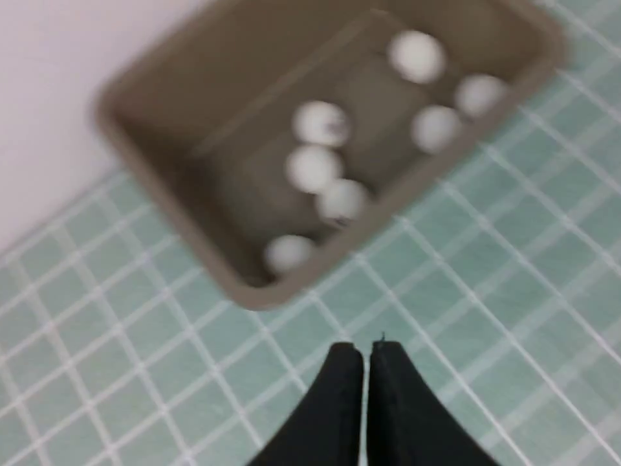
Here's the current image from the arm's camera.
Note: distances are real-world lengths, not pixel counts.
What's the distance between the point at (545, 169) and the point at (60, 62)?
Answer:
Approximately 37.9 cm.
What's the distance between the point at (432, 402) and the point at (54, 92)?
Answer:
Approximately 45.5 cm.
What's the distance between the point at (441, 307) and the point at (611, 331)?
Answer:
Approximately 11.9 cm.
Range to the point at (60, 62)?
Answer:
Approximately 45.2 cm.
